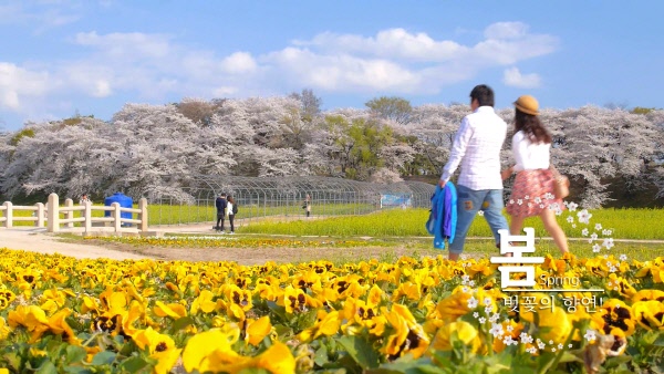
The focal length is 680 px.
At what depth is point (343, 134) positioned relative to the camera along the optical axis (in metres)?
43.7

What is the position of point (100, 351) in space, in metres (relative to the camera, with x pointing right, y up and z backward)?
(-0.58, -0.41, -1.71)

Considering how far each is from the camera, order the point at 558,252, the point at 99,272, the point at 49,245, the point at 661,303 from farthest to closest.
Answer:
the point at 49,245 > the point at 558,252 > the point at 99,272 > the point at 661,303

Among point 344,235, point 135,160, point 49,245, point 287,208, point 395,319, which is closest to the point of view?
point 395,319

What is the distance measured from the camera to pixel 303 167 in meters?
43.1

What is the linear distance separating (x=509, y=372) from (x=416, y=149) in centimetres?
4733

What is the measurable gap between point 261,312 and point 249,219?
77.8 ft

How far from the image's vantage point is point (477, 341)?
4.28ft

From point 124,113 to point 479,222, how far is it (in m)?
34.5

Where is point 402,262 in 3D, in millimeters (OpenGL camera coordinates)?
(444, -479, -4312)

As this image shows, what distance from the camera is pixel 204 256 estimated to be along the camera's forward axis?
1073 cm

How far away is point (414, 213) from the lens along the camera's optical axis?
22625mm

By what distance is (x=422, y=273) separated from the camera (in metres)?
2.99

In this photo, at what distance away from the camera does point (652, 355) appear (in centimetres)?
176

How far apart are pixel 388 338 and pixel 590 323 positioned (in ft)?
1.62

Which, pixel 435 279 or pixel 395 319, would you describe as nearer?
pixel 395 319

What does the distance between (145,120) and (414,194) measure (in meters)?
19.3

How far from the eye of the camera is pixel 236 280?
3285 mm

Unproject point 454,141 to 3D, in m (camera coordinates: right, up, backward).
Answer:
(0.92, 0.35, -5.16)

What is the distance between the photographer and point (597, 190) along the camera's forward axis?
124ft

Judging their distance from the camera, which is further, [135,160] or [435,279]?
[135,160]

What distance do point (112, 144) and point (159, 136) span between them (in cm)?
303

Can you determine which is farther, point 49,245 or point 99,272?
point 49,245
